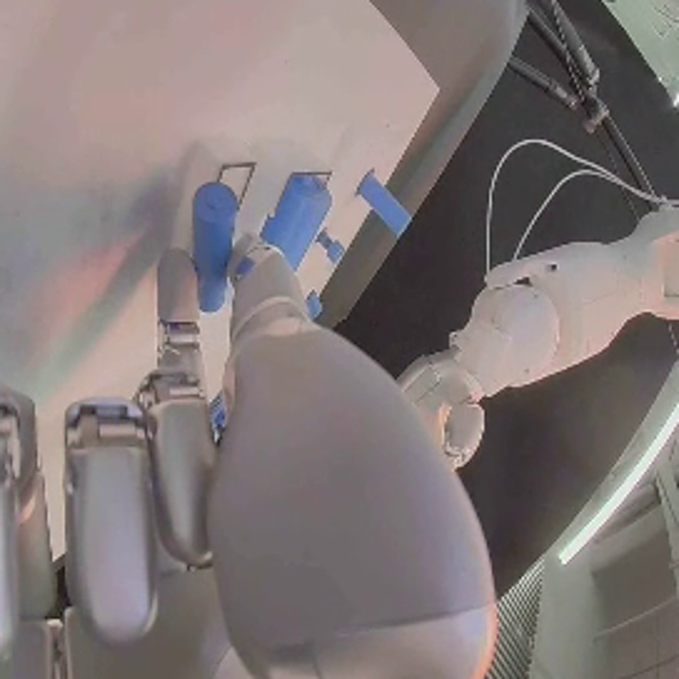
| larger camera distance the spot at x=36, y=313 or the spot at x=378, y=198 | The spot at x=378, y=198 |
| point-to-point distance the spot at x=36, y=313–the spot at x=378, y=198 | 8.8 inches |
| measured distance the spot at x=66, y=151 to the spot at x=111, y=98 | 0.6 inches |
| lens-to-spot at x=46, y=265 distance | 2.8 inches |
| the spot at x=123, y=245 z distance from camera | 3.8 inches |
